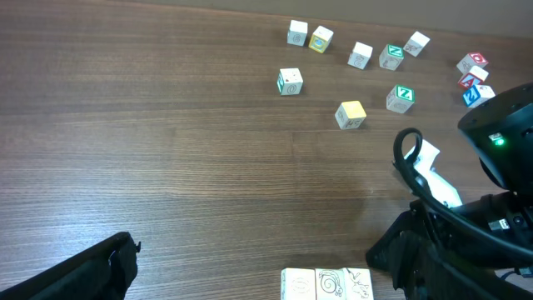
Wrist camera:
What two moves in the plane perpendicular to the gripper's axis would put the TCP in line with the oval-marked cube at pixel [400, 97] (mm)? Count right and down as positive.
210, 38
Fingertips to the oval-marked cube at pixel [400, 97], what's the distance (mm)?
408
